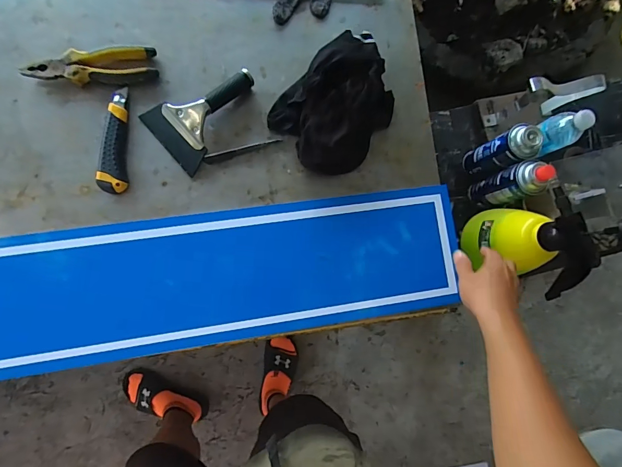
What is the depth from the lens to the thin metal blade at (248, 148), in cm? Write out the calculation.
Opposite edges: (204, 158), (283, 139)
Actual size across the view: about 13.3 cm
Apparent size = sqrt((283 - 204)^2 + (158 - 139)^2) = 81 px
Focal length: about 370 px
Depth = focal length * actual size / apparent size = 370 * 13.3 / 81 = 60.8 cm
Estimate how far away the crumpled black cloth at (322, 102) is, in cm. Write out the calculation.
Opposite edges: (384, 59), (298, 159)
Actual size across the view: about 21.2 cm
Apparent size = sqrt((384 - 298)^2 + (159 - 59)^2) = 132 px
Depth = focal length * actual size / apparent size = 370 * 21.2 / 132 = 59.4 cm
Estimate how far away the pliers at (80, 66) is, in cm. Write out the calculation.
Opposite edges: (19, 71), (158, 71)
Actual size across the view: about 21.7 cm
Apparent size = 158 - 19 = 139 px
Depth = focal length * actual size / apparent size = 370 * 21.7 / 139 = 57.8 cm
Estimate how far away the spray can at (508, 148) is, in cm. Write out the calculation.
Opposite edges: (461, 163), (543, 136)
Actual size across the view: about 17.5 cm
Apparent size = sqrt((543 - 461)^2 + (163 - 136)^2) = 86 px
Depth = focal length * actual size / apparent size = 370 * 17.5 / 86 = 75.3 cm
